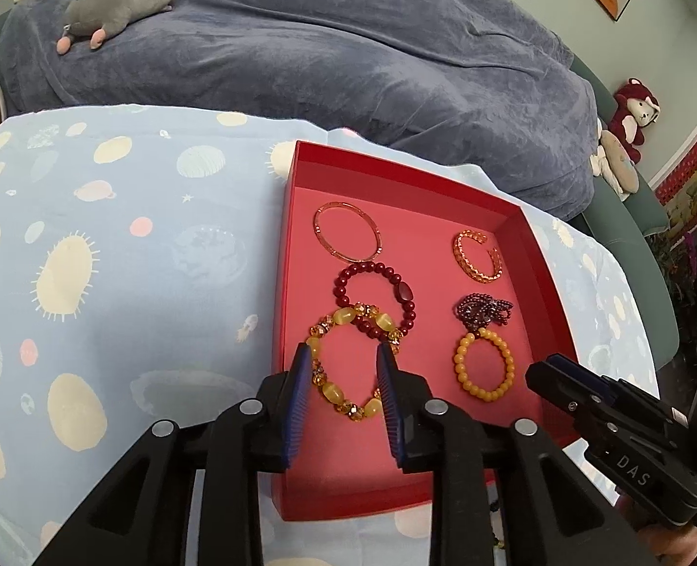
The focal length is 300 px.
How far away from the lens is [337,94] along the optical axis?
0.611 metres

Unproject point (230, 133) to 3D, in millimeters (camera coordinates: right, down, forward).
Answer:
(-120, -151, 261)

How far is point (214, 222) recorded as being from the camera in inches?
8.12

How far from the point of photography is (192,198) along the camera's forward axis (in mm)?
209

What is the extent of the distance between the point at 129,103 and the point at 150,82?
0.090 m

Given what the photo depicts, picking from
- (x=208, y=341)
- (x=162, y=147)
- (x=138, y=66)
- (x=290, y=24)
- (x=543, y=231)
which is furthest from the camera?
(x=290, y=24)

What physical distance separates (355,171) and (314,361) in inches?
6.16

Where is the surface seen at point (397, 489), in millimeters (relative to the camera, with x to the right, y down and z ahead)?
(30, 127, 149)

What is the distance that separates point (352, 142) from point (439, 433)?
31.0 centimetres

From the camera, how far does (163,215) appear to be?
7.61 inches

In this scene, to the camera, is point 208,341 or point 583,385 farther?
point 208,341

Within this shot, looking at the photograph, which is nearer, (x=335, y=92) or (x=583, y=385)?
(x=583, y=385)

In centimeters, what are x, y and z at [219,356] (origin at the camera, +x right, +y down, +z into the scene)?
(-7.6, 4.4, 16.3)

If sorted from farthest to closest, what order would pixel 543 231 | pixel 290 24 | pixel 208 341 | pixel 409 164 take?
pixel 290 24 > pixel 543 231 > pixel 409 164 > pixel 208 341

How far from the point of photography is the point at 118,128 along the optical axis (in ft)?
0.711

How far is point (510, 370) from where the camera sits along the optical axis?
0.224m

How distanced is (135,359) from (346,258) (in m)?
0.164

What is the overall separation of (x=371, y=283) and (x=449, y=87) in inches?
33.22

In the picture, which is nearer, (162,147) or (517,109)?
(162,147)

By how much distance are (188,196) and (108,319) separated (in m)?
0.117

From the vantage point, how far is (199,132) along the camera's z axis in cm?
24.9

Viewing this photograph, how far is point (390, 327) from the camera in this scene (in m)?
0.201

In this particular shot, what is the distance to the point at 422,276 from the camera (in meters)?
0.248
